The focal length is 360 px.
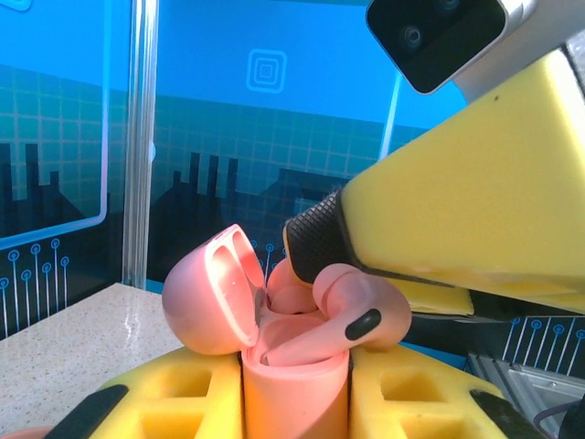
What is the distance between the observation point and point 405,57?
0.451 ft

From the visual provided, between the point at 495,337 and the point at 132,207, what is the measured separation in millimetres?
780

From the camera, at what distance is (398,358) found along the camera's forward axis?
7.1 cm

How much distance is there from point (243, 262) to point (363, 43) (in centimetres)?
64.6

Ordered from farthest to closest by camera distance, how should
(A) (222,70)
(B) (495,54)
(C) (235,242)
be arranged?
(A) (222,70), (B) (495,54), (C) (235,242)

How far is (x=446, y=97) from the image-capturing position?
24.25 inches

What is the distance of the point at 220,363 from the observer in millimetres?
69

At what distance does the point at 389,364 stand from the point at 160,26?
0.812 m

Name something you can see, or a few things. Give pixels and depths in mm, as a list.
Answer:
- pink earbud (352, 315): 68 mm
- open pink case (215, 293): 61 mm

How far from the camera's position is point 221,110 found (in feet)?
2.339

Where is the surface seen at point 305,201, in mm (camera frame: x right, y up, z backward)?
(26, 34, -708)

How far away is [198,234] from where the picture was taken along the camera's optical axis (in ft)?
2.550

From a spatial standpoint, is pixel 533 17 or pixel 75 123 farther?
pixel 75 123

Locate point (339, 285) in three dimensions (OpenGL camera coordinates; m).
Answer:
(0.011, -0.015, -0.080)

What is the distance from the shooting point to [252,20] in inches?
26.22

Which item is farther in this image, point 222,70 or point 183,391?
point 222,70

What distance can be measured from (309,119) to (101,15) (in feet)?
1.348

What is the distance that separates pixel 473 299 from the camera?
0.108m
